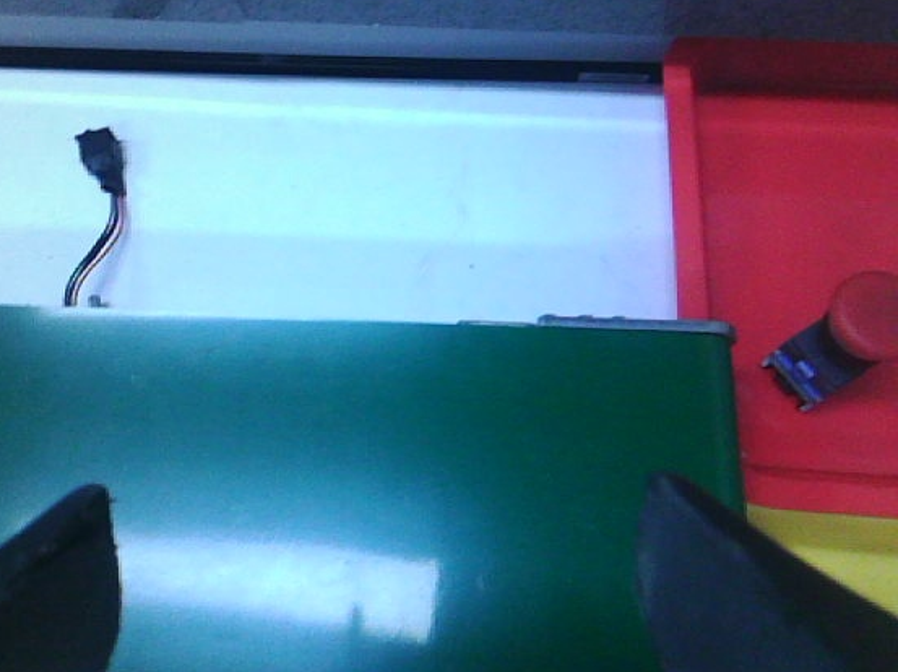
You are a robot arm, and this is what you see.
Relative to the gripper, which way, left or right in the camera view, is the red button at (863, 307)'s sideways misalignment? right
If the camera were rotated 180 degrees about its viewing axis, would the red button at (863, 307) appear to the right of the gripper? no
